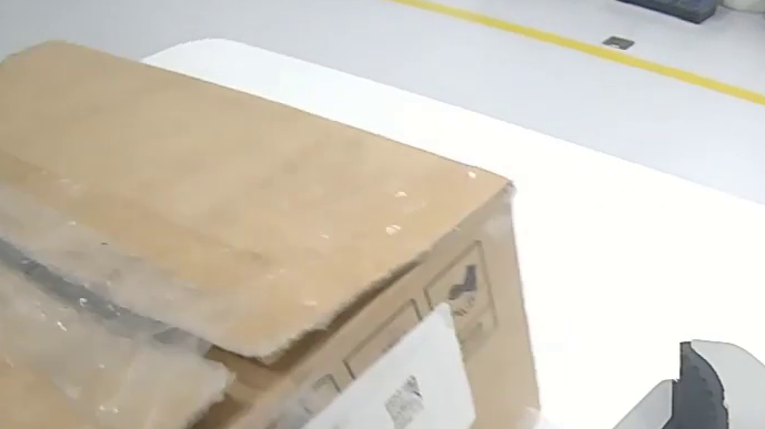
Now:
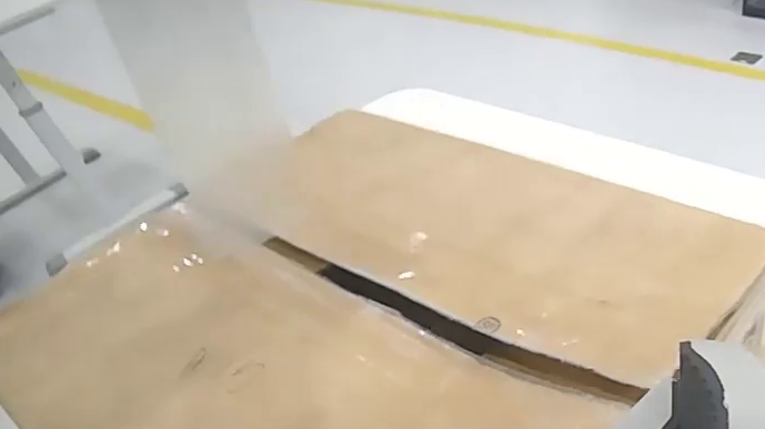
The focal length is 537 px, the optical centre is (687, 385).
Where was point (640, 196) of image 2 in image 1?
[372, 130]
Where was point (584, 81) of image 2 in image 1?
[443, 53]
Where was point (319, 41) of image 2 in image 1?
out of view
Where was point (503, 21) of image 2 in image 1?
out of view
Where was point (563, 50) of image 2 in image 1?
[420, 19]
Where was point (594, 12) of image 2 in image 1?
out of view
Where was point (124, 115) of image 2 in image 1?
out of view
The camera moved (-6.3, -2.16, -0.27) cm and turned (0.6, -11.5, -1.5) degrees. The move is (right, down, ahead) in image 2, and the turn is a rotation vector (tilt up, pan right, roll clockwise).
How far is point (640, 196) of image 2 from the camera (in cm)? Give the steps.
In image 1: (372, 130)
Lens distortion: too large to triangulate
Depth by eye ≈ 25.4 cm
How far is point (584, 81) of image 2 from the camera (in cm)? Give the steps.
In image 1: (443, 53)
Lens distortion: too large to triangulate
Depth by eye ≈ 210.7 cm
